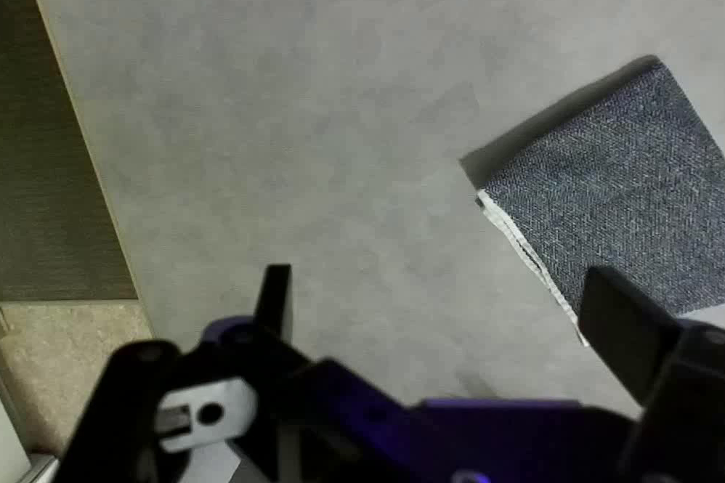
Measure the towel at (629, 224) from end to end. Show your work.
Physical span ≈ 26.6 cm
Endpoints: (553, 105), (686, 312)
Span in the image = √((686 − 553)² + (312 − 105)²) = 246 px
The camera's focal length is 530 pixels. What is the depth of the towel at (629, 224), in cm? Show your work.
Distance = focal length × physical span / span in the image = 530 × 26.6 / 246 = 57.3 cm
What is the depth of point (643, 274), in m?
0.57
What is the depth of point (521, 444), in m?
0.09
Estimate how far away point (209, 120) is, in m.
0.66
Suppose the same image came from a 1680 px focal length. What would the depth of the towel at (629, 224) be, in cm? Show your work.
Distance = focal length × physical span / span in the image = 1680 × 26.6 / 246 = 181.7 cm
